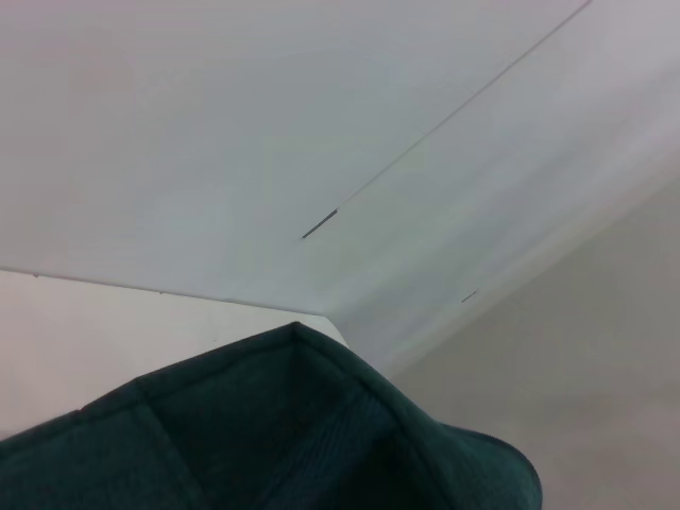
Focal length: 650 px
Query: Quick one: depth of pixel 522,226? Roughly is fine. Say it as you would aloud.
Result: One hundred six centimetres.
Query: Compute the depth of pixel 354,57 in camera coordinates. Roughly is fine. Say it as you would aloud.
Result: Forty-two centimetres.
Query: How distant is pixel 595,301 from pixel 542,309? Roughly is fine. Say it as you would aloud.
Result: Twelve centimetres.
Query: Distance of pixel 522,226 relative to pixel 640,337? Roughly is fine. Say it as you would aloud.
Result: Sixty-eight centimetres.
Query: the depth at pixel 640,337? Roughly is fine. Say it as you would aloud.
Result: One hundred fifty-four centimetres.
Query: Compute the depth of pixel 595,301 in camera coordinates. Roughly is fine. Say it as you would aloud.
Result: One hundred fifty-seven centimetres.
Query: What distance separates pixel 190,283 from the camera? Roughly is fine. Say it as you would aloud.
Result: Fifty-six centimetres.
